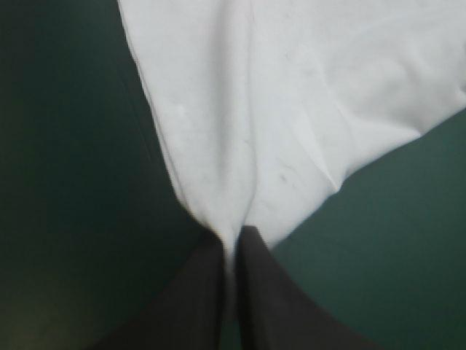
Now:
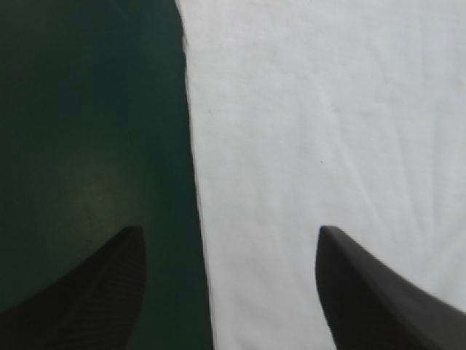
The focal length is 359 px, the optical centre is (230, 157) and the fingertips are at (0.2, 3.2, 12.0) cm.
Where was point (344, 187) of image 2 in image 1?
[268, 74]
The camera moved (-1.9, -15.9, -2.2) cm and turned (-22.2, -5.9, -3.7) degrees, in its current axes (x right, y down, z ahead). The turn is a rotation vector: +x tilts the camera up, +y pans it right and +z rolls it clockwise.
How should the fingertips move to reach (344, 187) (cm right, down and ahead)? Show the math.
Same point in image 1: (268, 74)
Lens distortion: small
With the camera's turn undone = (268, 74) rotated by (22.2, 5.9, 3.7) degrees = (329, -95)
Shift in y = -95 - 187 = -282 px
Pixels from centre = -95 - 157 = -252 px
Depth = (focal length · move down - pixels from centre · move ahead) / shift = (359 · (-15.9) - (-252) · (-2.2)) / (-282) = (-5708.1 - 554.4) / (-282) = -6262.5 / (-282) = 22.2 cm
Right of the camera = (x - centre x) · depth / focal length = (344 - 230) · 22.2 / 359 = 7.0 cm
Down from the camera = (y - centre y) · depth / focal length = (187 - 157) · 22.2 / 359 = 1.9 cm
Offset = (right, down, depth) - fingertips = (7.0, 1.9, 22.2) - (0.2, 3.2, 12.0) = (6.8, -1.3, 10.2) cm
Between the fingers? no
